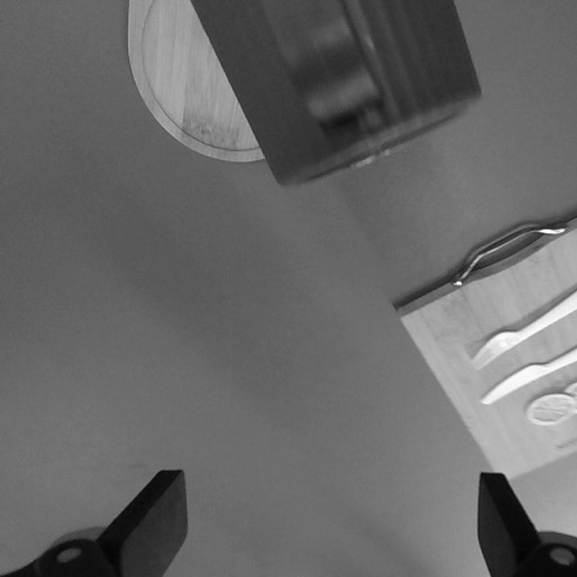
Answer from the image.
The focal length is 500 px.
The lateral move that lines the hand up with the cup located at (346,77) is 0.6 centimeters to the right.
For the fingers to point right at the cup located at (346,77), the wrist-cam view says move up.
